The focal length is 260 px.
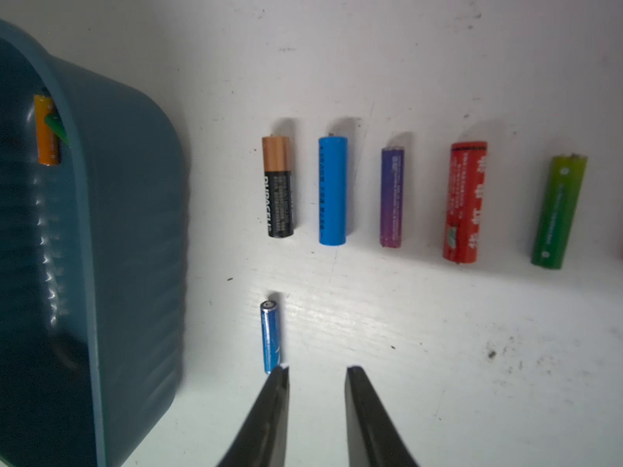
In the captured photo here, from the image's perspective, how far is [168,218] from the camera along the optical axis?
149 millimetres

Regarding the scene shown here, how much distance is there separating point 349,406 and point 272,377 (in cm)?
2.7

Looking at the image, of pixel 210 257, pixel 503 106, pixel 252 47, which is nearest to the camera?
pixel 503 106

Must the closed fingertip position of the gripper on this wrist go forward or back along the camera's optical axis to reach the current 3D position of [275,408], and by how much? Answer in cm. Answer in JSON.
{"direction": "back", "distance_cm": 2.2}

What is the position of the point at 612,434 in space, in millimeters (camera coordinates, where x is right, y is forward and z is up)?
(140, 123, -87)

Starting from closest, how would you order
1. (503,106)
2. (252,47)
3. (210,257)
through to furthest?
(503,106), (252,47), (210,257)

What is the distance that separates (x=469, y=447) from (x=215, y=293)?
169 mm

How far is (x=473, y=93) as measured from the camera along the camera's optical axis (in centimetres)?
11.0

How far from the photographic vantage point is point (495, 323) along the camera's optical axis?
12.7 centimetres

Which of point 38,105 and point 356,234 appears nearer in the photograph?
point 356,234

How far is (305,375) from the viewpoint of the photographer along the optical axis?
166mm

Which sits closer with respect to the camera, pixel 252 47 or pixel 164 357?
pixel 252 47

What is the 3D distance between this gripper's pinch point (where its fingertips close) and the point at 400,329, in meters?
0.066

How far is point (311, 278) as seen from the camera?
0.492 ft

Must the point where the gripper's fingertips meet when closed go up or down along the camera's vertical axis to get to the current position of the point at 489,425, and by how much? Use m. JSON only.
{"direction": "down", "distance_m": 0.043}

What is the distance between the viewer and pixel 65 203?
19.2cm

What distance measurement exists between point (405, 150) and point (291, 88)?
0.063 meters

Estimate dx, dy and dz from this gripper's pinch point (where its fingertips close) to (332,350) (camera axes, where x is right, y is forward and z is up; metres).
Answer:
(0.013, 0.061, -0.014)

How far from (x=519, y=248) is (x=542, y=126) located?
1.87 inches

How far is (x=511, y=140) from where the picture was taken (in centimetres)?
11.0

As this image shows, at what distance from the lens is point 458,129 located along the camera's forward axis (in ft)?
0.374

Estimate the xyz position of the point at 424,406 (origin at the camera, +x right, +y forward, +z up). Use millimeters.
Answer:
(63, 147, -90)

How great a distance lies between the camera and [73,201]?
0.190m

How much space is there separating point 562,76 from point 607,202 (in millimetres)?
50

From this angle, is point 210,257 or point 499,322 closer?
point 499,322

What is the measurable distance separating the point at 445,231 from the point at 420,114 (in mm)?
50

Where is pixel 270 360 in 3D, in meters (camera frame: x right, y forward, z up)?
(-0.026, 0.161, -0.073)
